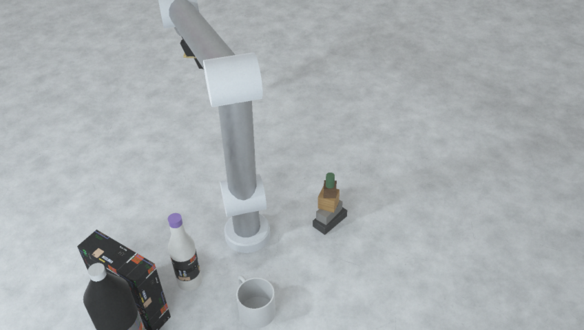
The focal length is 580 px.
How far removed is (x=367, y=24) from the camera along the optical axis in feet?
7.530

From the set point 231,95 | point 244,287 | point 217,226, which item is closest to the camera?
point 231,95

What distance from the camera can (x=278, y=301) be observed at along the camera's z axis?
1373mm

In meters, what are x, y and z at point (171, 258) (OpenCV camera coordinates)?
(-0.275, 0.213, 1.329)

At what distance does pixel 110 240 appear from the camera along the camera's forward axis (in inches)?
49.51

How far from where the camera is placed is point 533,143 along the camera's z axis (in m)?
1.760

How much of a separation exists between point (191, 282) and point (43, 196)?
0.566 metres

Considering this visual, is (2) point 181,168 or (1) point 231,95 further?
(2) point 181,168

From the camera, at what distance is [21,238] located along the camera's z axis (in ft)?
5.028

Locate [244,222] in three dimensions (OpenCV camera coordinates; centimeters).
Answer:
(-11.6, 14.2, 143.3)

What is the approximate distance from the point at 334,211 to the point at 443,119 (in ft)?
1.904

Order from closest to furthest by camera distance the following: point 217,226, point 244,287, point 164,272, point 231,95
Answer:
point 231,95 → point 244,287 → point 164,272 → point 217,226

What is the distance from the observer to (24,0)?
251.2 centimetres

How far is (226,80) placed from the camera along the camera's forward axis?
3.488 feet

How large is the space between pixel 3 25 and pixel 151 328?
1.647m

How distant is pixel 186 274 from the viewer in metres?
1.357

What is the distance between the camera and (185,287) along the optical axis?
1.390 metres

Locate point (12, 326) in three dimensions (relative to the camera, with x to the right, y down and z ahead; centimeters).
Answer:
(-64.6, 37.4, 134.0)

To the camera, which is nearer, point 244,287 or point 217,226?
point 244,287

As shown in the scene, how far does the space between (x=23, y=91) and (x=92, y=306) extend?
3.956 ft

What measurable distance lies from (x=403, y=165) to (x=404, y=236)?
0.270m

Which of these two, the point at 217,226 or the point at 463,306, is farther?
the point at 217,226

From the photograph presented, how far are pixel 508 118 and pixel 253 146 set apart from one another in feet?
3.207
